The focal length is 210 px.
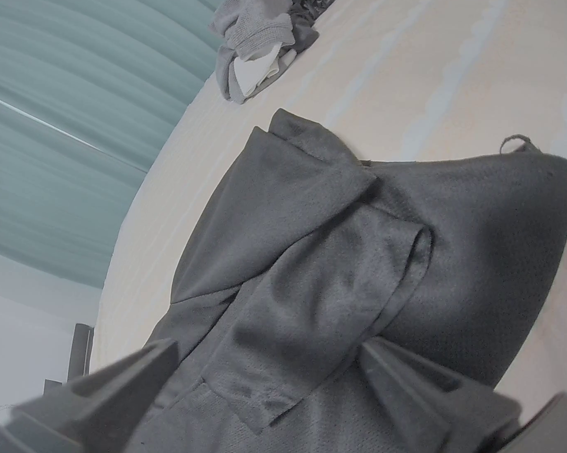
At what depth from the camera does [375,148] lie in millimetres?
125

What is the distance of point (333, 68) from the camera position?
18.9 centimetres

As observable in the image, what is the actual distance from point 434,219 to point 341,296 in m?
0.06

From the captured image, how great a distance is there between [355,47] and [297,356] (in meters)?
0.27

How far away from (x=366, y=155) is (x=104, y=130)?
1.74m

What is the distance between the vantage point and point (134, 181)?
1.42m

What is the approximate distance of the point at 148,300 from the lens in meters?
0.30

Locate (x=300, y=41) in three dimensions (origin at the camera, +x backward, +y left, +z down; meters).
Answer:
(-0.241, -0.030, -0.255)

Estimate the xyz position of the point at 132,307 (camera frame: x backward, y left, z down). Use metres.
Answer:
(-0.363, 0.312, 0.169)

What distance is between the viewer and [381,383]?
2.65 inches

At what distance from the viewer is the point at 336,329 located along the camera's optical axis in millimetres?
92

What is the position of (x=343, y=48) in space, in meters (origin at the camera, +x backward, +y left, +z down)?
(-0.191, -0.070, -0.193)

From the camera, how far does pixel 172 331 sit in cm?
18.3

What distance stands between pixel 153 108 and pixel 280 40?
1408 mm

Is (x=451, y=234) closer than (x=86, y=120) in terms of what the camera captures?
Yes

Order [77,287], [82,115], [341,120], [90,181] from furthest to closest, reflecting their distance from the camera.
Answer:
[77,287], [90,181], [82,115], [341,120]

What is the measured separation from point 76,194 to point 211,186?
1.89m

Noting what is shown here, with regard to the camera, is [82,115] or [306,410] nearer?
[306,410]

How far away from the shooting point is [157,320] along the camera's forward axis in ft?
0.82

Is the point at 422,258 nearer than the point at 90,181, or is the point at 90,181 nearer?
the point at 422,258

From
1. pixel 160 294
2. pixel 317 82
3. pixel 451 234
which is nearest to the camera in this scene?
pixel 451 234

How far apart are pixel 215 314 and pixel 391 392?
0.445ft

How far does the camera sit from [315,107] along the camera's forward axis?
183 millimetres
